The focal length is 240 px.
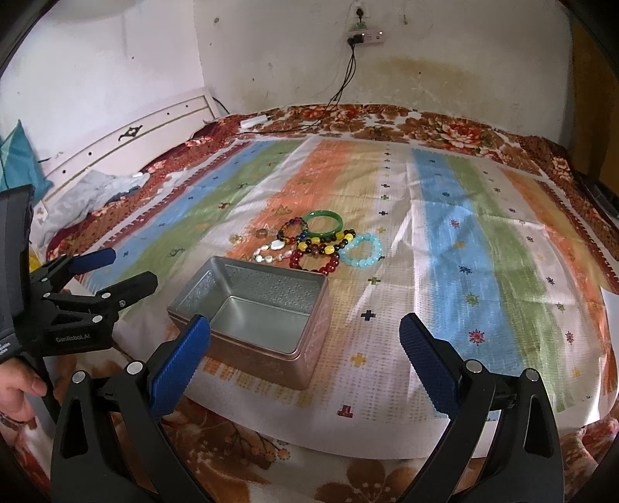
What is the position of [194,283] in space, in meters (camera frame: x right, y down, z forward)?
(-0.123, 0.032, 0.235)

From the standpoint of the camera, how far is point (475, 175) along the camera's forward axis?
54.4 centimetres

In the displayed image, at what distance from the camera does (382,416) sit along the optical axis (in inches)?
6.53

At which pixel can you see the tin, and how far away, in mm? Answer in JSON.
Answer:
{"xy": [252, 306], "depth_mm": 282}

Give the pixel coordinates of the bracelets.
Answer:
[323,244]

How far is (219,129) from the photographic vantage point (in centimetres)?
105.0

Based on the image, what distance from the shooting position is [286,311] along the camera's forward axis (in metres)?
0.273

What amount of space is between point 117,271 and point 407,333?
479mm

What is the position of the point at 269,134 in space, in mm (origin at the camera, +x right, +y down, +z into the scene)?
(-171, -522, 940)

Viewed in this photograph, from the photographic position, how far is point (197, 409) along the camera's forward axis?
0.620ft

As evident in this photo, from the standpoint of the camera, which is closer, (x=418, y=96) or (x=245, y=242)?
(x=245, y=242)

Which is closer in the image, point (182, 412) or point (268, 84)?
point (182, 412)

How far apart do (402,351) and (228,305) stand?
212mm

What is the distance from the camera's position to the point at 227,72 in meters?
1.035

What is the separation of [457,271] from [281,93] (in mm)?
1224

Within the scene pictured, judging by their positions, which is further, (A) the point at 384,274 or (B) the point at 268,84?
(B) the point at 268,84

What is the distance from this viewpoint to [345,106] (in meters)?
0.987

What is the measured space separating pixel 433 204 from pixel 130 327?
22.30 inches

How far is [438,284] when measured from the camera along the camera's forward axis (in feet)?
0.931
